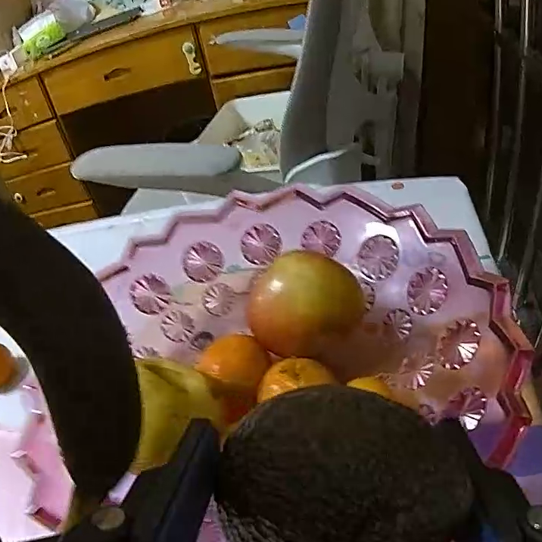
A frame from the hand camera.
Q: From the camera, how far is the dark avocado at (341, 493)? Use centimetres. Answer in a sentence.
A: The depth of the dark avocado at (341, 493) is 7.9 cm.
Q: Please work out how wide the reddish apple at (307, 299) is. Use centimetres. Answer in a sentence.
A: In reality, the reddish apple at (307, 299) is 6.3 cm wide.
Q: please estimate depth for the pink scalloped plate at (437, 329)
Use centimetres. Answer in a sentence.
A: The range from the camera to the pink scalloped plate at (437, 329) is 25.4 cm.
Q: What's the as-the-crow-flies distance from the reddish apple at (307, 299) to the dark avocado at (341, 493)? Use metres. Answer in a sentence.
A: The Euclidean distance from the reddish apple at (307, 299) to the dark avocado at (341, 493) measures 0.166 m.
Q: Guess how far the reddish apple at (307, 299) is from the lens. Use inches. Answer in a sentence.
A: From the viewpoint of this photo, the reddish apple at (307, 299) is 9.5 in away.
